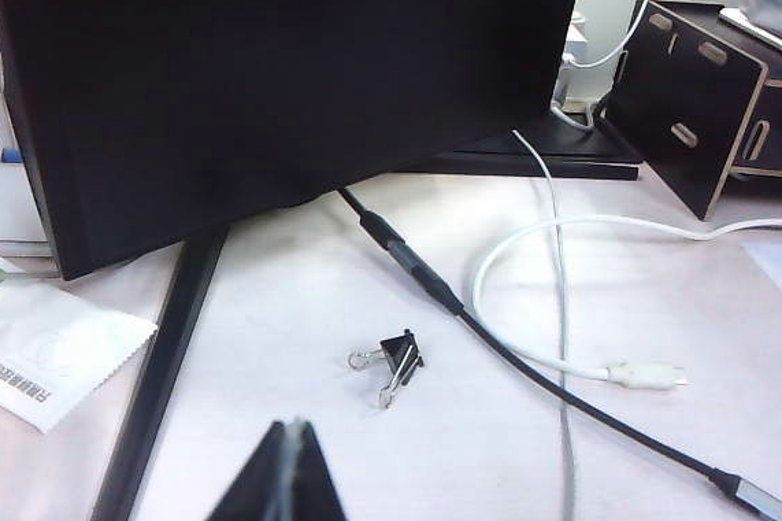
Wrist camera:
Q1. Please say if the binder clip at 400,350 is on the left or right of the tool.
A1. The binder clip at 400,350? right.

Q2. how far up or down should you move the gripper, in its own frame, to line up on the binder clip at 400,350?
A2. Move 5.3 in down.

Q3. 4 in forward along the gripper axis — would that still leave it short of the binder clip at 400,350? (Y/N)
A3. Y

